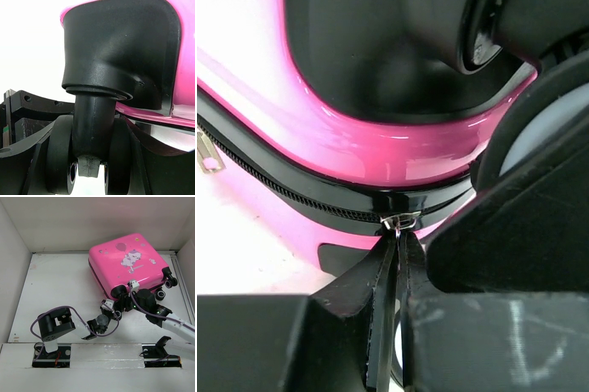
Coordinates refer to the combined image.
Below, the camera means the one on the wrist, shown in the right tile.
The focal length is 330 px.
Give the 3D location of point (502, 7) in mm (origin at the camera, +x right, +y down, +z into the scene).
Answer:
(24, -41, 72)

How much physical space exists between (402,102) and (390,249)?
0.169 ft

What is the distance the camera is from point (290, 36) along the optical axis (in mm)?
94

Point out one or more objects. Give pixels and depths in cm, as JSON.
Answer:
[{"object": "zipper track", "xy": [282, 190], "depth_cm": 14.0}]

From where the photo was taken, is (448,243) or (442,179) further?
(442,179)

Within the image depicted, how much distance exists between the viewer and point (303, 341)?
0.123 feet

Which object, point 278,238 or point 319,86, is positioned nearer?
point 319,86

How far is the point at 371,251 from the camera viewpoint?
0.12 metres

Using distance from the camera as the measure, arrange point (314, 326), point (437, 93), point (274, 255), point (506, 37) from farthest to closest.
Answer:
1. point (274, 255)
2. point (437, 93)
3. point (506, 37)
4. point (314, 326)

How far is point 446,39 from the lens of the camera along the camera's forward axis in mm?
79

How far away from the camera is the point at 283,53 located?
9.9cm

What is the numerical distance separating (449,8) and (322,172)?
0.07 metres

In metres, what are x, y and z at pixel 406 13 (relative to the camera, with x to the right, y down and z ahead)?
(0.003, -0.045, 0.082)

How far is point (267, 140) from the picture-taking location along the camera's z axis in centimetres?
12.8

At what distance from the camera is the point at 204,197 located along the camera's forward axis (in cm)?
25.7

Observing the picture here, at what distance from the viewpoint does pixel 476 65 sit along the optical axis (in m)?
0.09

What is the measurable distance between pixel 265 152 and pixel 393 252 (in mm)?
62

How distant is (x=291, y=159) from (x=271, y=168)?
12 millimetres
